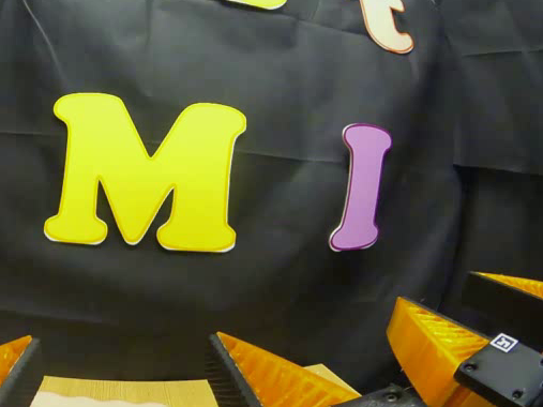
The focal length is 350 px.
depth gap pixel (x=381, y=74) vs pixel (x=115, y=13) (cm):
30.4
depth reading for pixel (x=139, y=215) (cm):
53.5
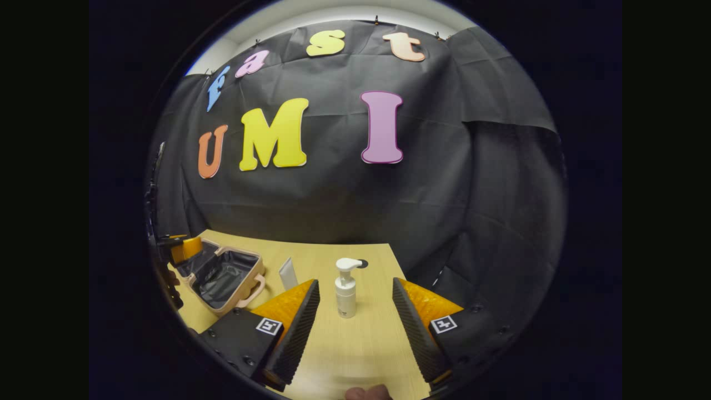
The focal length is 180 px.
depth reading for the pump bottle seen at (x=345, y=295) (cm):
36.3
